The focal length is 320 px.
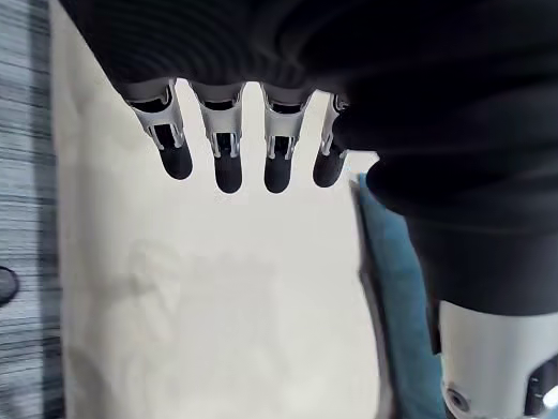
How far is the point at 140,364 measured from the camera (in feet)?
0.824

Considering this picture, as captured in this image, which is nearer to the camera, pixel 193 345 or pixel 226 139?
pixel 226 139

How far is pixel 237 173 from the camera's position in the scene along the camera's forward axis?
0.166 m

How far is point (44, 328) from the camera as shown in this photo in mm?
508

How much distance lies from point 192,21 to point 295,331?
0.267 m

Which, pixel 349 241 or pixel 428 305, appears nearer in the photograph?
pixel 428 305

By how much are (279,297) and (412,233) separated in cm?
22.9

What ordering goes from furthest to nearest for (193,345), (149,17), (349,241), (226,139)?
(349,241)
(193,345)
(226,139)
(149,17)

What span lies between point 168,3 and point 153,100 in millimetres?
54

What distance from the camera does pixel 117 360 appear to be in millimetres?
262

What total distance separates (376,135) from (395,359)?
37.4cm

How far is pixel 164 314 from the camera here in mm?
250

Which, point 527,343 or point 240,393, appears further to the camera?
point 240,393

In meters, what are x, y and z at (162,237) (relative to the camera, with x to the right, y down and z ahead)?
(-0.093, 0.023, 0.262)

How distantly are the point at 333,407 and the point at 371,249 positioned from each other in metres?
0.175

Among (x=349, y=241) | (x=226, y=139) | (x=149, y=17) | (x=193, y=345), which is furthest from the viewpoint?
(x=349, y=241)

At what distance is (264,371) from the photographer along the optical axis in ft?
0.853

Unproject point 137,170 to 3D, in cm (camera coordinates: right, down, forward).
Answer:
(-11.7, -3.1, 27.8)

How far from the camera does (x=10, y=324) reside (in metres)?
0.487

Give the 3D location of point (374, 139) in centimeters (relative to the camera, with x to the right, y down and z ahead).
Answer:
(1.9, -1.3, 6.4)

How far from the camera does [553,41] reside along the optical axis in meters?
0.042

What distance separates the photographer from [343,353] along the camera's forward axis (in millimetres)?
319
